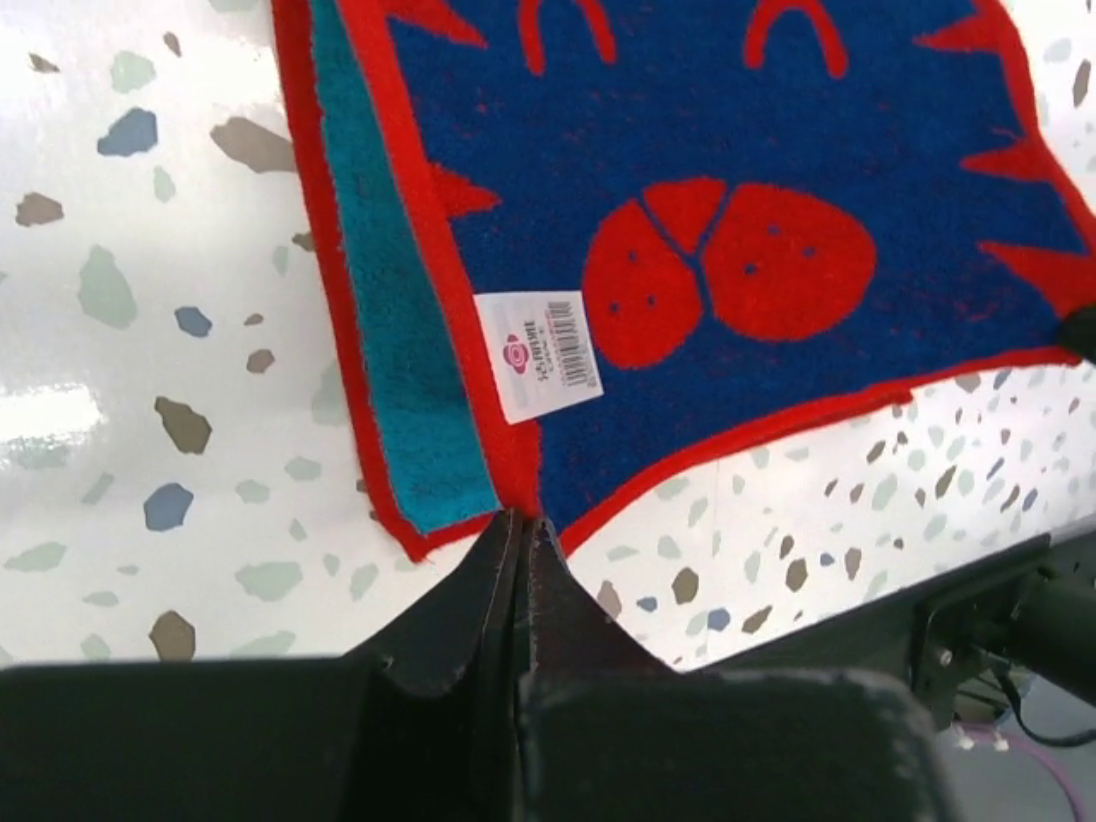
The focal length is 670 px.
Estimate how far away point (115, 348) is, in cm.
18.1
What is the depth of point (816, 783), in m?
0.030
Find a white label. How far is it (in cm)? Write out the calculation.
Pixel: (535, 329)
Endpoints: (527, 293), (555, 410)
Size in pixels = sqrt((555 - 527)^2 + (410 - 293)^2) = 120 px
Real size ≈ 3.0 cm
Distance from the camera = focal length * real size / size in pixels = 670 * 3.0 / 120 = 16.8 cm
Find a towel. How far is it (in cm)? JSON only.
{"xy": [771, 214], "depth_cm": 23.1}
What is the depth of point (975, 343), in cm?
23.0
